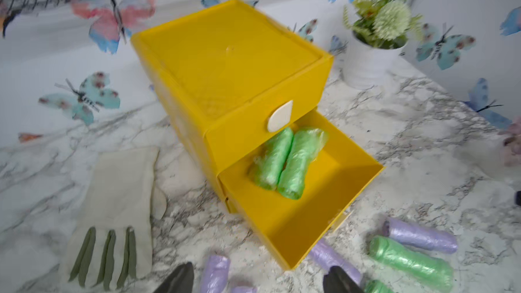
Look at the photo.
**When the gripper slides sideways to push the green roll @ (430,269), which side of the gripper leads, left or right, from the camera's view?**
right

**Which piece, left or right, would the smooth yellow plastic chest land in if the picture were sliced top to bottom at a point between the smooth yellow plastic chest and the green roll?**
left

